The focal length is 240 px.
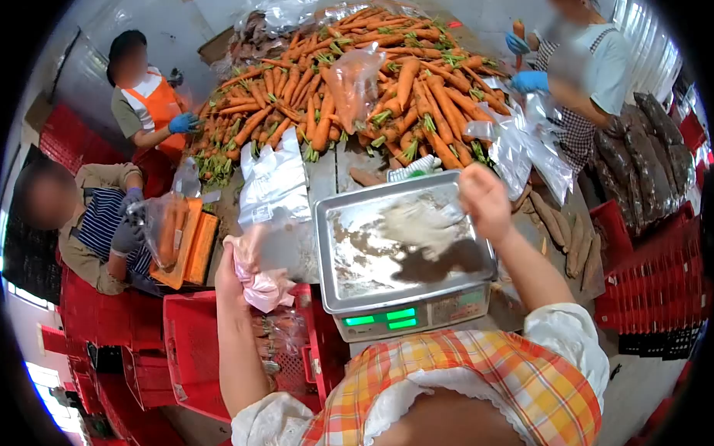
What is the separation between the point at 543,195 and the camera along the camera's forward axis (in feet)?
1.758

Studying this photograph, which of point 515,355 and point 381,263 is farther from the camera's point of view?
point 381,263

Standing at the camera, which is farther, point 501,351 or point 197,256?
point 197,256

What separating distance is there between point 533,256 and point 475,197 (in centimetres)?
13.2

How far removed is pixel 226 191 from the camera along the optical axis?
0.727 meters

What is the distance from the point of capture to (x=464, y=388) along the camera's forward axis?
0.588ft

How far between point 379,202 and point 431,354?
321 mm

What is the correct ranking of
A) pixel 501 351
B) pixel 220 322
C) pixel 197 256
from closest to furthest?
pixel 501 351
pixel 220 322
pixel 197 256

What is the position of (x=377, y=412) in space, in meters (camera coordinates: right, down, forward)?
(0.021, 0.199, 0.189)

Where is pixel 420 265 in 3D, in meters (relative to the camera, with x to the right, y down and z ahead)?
(0.116, 0.077, 0.420)

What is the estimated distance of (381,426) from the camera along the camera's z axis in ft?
0.557

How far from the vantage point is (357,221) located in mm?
488

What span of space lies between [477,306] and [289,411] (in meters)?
0.414

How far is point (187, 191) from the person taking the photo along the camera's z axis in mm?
772

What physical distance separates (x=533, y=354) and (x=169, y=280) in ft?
2.873

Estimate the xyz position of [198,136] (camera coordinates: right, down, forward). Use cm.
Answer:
(-66.6, -36.3, 77.7)

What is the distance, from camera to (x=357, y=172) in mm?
650

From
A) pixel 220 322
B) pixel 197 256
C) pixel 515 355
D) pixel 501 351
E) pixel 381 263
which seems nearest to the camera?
pixel 515 355

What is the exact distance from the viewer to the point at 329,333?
0.752 m

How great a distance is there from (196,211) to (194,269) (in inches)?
6.96

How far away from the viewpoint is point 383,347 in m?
0.352

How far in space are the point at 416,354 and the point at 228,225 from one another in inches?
26.38

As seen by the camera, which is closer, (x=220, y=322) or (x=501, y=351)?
(x=501, y=351)
